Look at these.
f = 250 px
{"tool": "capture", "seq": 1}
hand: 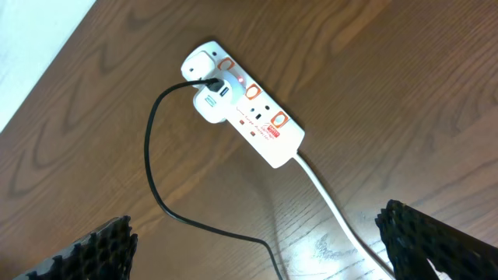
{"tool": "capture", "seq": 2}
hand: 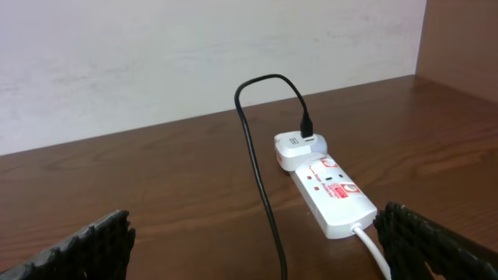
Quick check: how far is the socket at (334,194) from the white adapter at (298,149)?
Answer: Between the socket at (334,194) and the white adapter at (298,149), the distance is 2.9 inches.
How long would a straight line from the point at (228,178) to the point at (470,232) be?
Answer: The real-world distance between the point at (228,178) and the point at (470,232) is approximately 11.8 inches.
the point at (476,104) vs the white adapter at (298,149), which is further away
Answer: Of the point at (476,104) and the white adapter at (298,149), the more remote from the camera is the point at (476,104).
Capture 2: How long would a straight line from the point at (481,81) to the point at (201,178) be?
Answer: distance from the point at (481,81) to the point at (201,178) is roughly 23.0 inches
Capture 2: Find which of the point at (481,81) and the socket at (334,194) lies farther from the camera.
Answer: Given the point at (481,81) and the socket at (334,194), the farther one from the lens is the point at (481,81).
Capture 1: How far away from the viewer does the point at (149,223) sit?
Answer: The range from the camera to the point at (149,223) is 17.0 inches.
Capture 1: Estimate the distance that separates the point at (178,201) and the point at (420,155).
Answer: Measured in 3D, the distance from the point at (178,201) to the point at (420,155) is 14.2 inches.
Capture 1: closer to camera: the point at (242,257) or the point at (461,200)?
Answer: Out of the point at (242,257) and the point at (461,200), closest to the camera is the point at (461,200).
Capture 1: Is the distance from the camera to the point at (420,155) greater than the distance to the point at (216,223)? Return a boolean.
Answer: False
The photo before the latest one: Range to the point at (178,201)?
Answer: The point at (178,201) appears at a camera distance of 16.4 inches.
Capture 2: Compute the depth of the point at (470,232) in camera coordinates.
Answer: In camera coordinates, the point at (470,232) has a depth of 10.4 inches.
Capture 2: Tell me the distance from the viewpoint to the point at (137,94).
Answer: The camera is separated from the point at (137,94) by 22.6 inches.
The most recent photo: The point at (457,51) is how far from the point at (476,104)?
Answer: The Euclidean distance from the point at (476,104) to the point at (457,51) measures 5.3 inches.
